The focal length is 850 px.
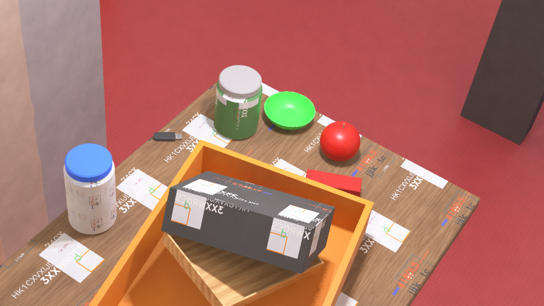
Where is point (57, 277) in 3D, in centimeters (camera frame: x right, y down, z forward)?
(-31.9, 18.5, 126.4)

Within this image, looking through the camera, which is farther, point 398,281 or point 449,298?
point 449,298

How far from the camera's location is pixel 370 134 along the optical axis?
2651 mm

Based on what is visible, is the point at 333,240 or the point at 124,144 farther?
the point at 124,144

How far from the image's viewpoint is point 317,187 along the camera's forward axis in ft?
4.406

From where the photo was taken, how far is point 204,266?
1.191m

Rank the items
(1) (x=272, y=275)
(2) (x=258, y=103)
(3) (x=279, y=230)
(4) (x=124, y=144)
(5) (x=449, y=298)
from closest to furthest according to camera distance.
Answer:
(3) (x=279, y=230) → (1) (x=272, y=275) → (2) (x=258, y=103) → (5) (x=449, y=298) → (4) (x=124, y=144)

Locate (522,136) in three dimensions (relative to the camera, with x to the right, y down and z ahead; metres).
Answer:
(0.784, -0.050, 2.658)

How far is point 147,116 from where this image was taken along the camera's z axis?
2.602 m

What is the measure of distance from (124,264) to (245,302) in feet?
0.598

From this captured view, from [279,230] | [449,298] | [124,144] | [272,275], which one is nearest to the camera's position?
[279,230]

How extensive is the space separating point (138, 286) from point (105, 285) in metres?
0.096

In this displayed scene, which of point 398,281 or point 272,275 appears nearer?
point 272,275

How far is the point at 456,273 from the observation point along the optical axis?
2.308 metres

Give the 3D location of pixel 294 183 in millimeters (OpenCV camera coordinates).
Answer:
(35, 49, 1357)

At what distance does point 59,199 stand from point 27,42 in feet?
1.641

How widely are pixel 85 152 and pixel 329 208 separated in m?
0.370

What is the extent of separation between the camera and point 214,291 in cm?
116.4

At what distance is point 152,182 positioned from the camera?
4.633 ft

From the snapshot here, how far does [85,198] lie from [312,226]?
1.153 feet

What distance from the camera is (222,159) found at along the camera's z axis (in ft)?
4.540

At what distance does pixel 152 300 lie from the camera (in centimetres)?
125.0

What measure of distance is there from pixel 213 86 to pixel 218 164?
0.244m
